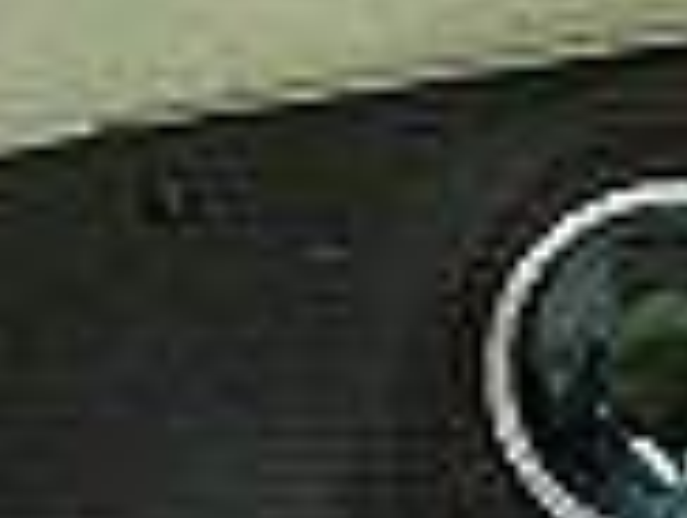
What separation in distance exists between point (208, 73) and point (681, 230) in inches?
14.52

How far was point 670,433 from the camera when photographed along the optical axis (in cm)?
13.8

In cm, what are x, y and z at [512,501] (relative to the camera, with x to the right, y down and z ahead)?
(2.4, 3.5, 14.5)

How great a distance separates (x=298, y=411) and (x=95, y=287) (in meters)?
0.044

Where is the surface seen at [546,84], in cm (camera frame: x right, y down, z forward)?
(3.1, -2.7, 15.3)

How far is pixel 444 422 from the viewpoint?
0.496 ft

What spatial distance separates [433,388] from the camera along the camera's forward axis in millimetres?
153

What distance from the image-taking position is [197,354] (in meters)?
0.172

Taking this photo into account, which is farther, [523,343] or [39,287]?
[39,287]

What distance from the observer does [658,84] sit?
0.146m

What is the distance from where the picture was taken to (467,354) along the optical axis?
15.1cm

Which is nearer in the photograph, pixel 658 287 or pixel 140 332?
pixel 658 287

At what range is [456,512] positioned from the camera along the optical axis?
149 millimetres

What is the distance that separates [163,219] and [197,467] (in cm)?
4.2

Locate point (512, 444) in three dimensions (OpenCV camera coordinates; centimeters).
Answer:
(2.4, 2.6, 14.3)

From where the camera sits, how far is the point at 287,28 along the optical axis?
0.469 metres

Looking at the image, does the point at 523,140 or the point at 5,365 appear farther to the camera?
the point at 5,365

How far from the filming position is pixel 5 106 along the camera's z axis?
20.52 inches

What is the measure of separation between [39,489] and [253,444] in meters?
0.040

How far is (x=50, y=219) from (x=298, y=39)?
295 millimetres
